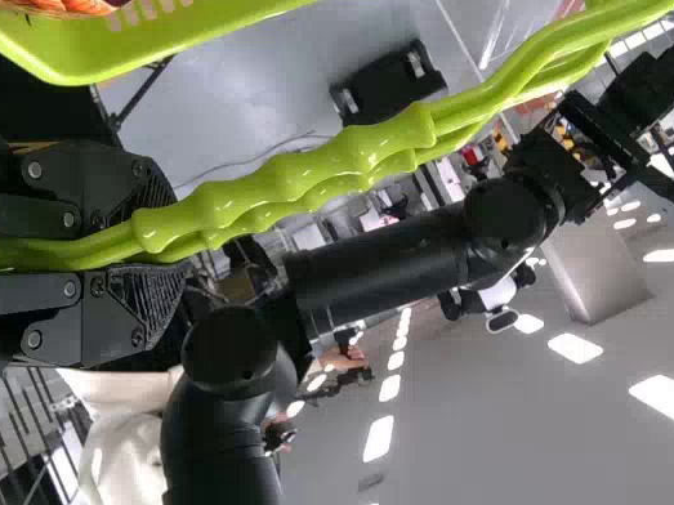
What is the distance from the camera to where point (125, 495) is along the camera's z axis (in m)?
1.052

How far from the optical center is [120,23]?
31.9 centimetres

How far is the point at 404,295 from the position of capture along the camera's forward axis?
0.439 m

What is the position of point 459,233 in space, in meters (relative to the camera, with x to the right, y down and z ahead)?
(0.106, -0.016, 0.436)

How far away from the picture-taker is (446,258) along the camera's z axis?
1.421 feet

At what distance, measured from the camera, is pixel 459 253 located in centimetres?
43.5

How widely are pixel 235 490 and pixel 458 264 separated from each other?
0.252 m

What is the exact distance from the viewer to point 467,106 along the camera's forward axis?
0.570ft

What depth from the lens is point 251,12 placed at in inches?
12.79

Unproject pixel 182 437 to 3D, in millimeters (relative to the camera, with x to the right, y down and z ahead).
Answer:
(-118, 142, 392)

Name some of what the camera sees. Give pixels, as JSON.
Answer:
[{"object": "basket handles", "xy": [371, 161]}]

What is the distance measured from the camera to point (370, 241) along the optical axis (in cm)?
44.1
